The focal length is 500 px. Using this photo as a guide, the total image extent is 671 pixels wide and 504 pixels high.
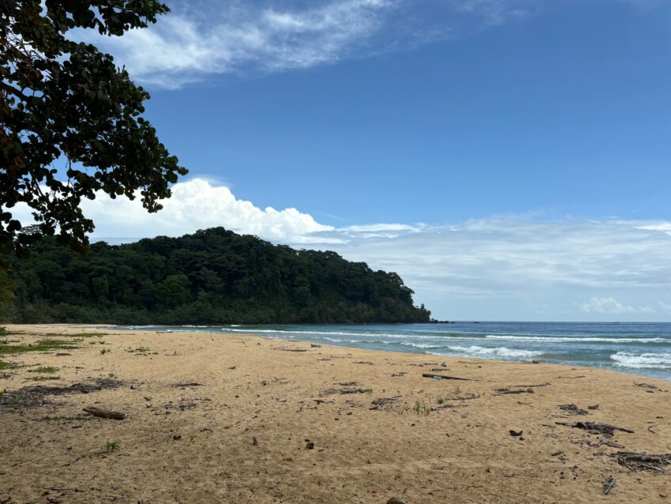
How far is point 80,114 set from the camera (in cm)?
535

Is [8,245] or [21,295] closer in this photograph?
[8,245]

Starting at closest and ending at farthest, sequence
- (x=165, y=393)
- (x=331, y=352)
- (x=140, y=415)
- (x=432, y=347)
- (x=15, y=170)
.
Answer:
(x=15, y=170)
(x=140, y=415)
(x=165, y=393)
(x=331, y=352)
(x=432, y=347)

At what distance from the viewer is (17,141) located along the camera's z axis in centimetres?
490

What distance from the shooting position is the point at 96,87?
5196 mm

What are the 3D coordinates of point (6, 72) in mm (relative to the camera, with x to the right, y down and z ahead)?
(-3244, -1769, 5202)

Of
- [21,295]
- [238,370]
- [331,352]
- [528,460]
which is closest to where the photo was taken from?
[528,460]

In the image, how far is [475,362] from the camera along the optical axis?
19568 mm

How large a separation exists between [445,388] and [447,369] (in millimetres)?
4464

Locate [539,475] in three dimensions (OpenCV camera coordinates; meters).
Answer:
(2.34, 2.56, 5.53)

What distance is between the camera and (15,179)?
5.23 meters

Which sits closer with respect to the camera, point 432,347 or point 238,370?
point 238,370

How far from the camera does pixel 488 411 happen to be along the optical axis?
29.7 feet

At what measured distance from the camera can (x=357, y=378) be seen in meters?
13.6

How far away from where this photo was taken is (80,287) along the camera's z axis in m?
76.4

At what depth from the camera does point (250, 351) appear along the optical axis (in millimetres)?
21942

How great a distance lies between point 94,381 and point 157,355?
277 inches

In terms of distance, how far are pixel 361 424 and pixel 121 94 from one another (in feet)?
18.7

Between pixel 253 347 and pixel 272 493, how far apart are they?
19.4 metres

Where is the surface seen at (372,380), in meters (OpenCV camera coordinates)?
(0.98, 3.41, 13.14)

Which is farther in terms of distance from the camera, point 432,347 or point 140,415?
point 432,347

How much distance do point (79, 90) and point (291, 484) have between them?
456 cm

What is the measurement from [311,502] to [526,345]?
1361 inches
